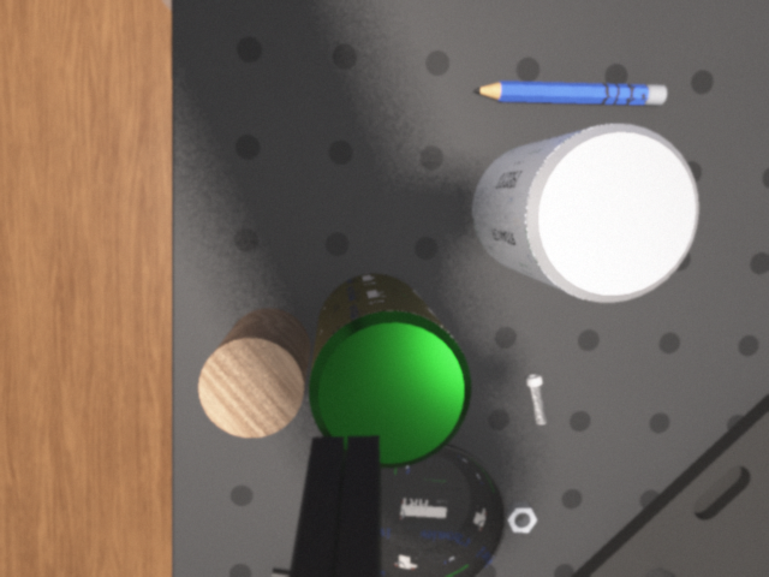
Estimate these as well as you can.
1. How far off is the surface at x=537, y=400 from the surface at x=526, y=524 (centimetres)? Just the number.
8.1
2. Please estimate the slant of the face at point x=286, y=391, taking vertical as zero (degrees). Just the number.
90
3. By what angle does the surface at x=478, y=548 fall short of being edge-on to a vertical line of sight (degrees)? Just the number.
30
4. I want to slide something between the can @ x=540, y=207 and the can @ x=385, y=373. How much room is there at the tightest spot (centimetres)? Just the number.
4.7
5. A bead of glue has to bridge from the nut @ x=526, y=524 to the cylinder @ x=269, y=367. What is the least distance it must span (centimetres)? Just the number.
15.8
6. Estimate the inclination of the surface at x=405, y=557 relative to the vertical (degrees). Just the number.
46
